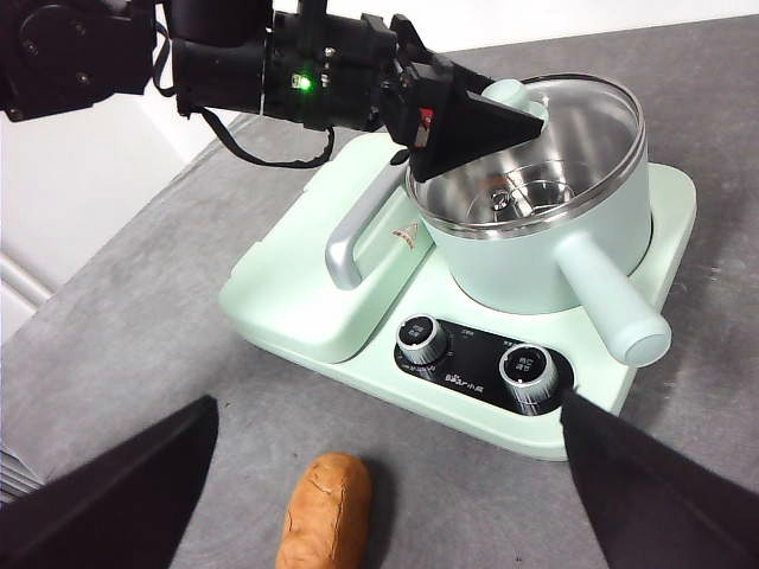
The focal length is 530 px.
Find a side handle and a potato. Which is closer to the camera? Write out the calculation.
Side handle: pixel (618, 315), depth ≈ 27.6 cm
Potato: pixel (325, 510), depth ≈ 35.3 cm
Comparison: 27.6 < 35.3
Answer: side handle
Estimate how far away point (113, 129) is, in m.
1.450
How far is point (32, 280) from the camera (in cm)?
135.6
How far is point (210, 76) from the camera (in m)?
0.284
